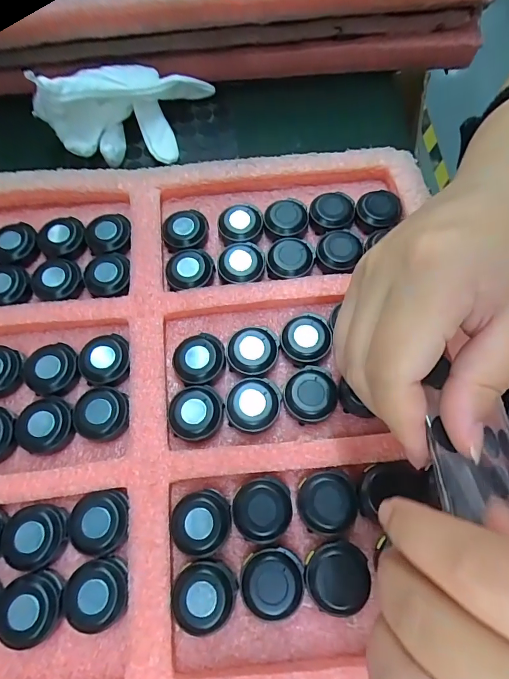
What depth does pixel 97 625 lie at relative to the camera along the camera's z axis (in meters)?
0.19

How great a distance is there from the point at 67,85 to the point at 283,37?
16.5 cm

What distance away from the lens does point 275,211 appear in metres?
0.27

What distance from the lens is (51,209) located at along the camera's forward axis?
289 mm

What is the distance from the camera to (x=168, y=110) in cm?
33.6

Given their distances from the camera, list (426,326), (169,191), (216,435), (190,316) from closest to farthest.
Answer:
(426,326), (216,435), (190,316), (169,191)

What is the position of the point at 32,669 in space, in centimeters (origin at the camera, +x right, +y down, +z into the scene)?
(-10.1, 15.0, 18.7)

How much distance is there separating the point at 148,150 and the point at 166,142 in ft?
0.05

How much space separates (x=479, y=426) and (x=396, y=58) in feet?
1.07

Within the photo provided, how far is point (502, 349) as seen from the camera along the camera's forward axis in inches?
5.66

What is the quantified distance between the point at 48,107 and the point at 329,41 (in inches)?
8.73

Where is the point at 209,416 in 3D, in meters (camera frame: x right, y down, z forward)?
(-0.024, 0.041, 0.222)

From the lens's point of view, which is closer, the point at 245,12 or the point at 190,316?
the point at 190,316

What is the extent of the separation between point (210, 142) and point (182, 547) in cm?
29.3

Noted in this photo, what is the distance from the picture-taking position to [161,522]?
0.661ft

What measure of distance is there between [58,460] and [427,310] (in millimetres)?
200

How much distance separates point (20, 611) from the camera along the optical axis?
18.7 cm

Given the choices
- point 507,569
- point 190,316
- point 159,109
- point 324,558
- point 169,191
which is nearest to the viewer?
point 507,569

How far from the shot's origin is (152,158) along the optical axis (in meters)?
0.32

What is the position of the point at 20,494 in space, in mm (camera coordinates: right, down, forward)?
(-118, 78, 207)

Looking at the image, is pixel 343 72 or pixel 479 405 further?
pixel 343 72

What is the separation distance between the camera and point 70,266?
0.26 m

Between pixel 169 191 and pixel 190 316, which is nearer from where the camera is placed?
pixel 190 316
